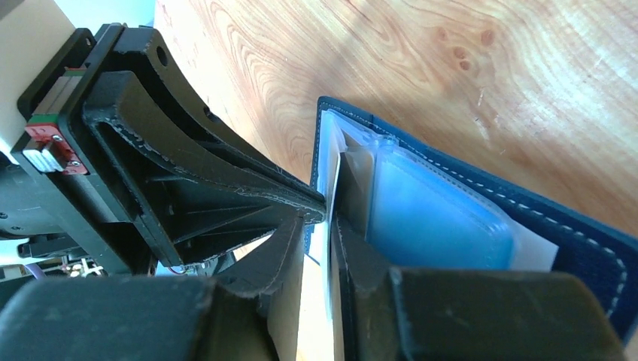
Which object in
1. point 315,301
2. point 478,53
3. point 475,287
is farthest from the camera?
point 315,301

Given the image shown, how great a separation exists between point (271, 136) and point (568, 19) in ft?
0.595

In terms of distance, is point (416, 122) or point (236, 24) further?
point (236, 24)

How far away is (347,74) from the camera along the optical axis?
0.555 ft

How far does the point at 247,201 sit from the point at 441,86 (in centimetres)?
10.0

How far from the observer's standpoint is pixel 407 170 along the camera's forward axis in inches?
4.90

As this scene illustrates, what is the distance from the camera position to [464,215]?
0.360ft

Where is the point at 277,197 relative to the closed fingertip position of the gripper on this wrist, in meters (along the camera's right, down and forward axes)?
(-0.012, -0.009, 0.007)

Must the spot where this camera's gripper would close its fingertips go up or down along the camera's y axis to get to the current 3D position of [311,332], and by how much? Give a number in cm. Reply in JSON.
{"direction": "down", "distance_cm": 9.3}

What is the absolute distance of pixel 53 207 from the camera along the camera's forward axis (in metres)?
0.107

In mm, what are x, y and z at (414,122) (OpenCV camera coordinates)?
(43, -25, 142)

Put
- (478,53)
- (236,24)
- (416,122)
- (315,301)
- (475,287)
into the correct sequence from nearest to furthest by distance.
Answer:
1. (475,287)
2. (478,53)
3. (416,122)
4. (315,301)
5. (236,24)

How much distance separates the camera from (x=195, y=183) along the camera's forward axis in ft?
0.463

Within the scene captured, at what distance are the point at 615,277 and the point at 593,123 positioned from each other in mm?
43

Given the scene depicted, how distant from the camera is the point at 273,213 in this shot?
0.167 meters

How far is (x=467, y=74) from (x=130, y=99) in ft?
0.387

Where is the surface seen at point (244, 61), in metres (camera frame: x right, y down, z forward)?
(-0.057, -0.094, 0.257)

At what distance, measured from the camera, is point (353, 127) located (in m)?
0.152

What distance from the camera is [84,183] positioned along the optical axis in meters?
0.105

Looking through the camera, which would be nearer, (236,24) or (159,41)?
(159,41)

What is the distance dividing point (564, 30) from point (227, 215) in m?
0.147

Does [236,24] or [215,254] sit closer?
[215,254]

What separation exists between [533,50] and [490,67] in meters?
0.013

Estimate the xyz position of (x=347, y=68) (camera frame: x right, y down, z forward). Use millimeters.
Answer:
(16, -58, 169)

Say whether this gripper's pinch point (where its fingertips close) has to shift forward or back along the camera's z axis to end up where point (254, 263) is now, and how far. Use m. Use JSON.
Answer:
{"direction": "back", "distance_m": 0.066}

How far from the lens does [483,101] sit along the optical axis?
0.117 m

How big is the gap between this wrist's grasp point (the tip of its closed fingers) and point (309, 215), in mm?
25
